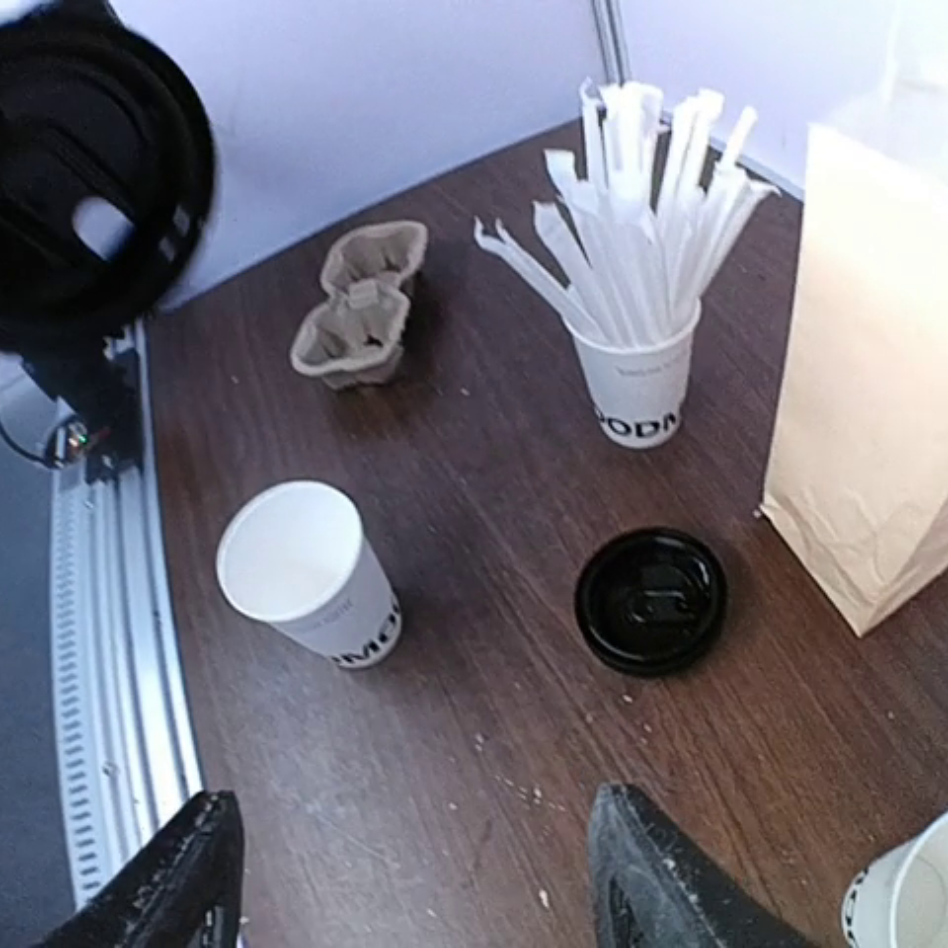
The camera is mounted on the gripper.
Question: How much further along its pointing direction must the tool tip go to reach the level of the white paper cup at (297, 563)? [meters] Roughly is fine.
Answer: ~0.24 meters

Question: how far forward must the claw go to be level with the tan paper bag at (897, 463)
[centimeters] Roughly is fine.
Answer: ~16 centimeters

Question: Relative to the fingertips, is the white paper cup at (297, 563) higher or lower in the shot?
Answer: higher

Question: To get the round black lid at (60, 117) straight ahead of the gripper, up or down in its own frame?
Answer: up

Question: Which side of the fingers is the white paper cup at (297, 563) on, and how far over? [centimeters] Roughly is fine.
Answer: left 6 centimeters

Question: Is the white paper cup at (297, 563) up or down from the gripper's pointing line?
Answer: down

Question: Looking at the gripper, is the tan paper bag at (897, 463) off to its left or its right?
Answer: right

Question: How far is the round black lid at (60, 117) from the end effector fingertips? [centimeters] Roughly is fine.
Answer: ~18 centimeters

